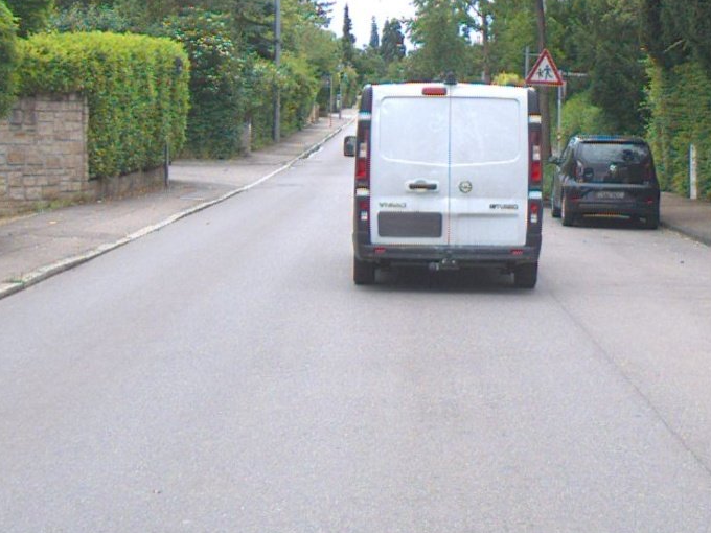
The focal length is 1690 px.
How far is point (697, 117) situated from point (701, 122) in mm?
330

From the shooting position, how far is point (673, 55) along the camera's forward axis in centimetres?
3698

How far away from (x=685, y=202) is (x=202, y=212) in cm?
940

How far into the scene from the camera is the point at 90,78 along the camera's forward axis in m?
30.5

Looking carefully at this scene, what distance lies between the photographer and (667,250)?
2201cm

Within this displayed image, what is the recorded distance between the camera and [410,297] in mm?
15179

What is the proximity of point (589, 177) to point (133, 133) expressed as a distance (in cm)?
1030

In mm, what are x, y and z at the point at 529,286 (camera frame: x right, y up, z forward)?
(1690, -187, 16355)

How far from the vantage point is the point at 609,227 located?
26.5 meters

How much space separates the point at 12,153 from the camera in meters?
29.4

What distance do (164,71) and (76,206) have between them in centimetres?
876

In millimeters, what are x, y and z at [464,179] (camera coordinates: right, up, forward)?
(1017, 772, 15642)

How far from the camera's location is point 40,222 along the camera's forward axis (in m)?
25.3

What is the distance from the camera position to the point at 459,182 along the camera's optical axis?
51.3ft

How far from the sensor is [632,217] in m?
29.3

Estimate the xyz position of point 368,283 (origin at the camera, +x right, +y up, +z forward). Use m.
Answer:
(0.13, -0.16, 16.54)
